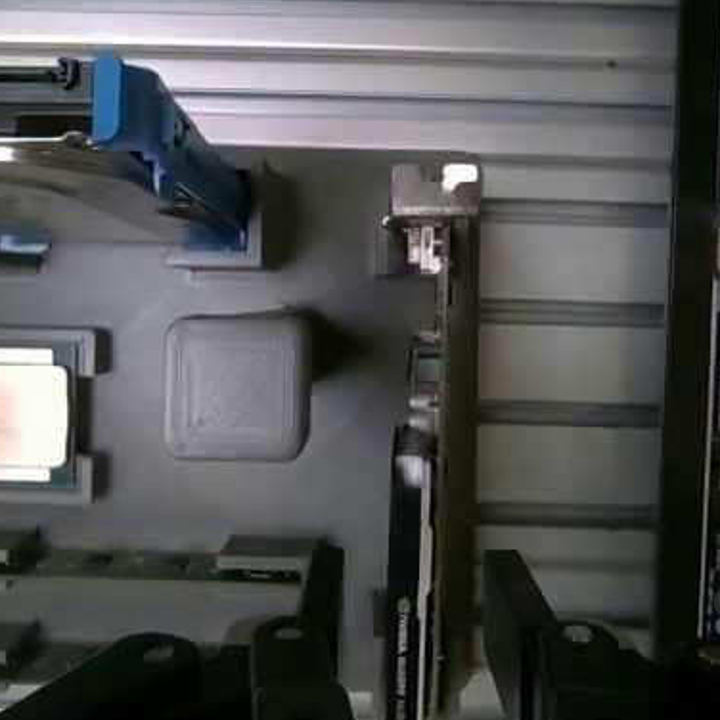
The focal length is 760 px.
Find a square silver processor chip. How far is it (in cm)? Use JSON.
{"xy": [10, 406], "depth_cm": 27.5}
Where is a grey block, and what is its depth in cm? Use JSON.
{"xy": [236, 397], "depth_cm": 14.9}
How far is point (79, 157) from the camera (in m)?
0.151
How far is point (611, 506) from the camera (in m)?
0.293
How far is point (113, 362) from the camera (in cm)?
28.9
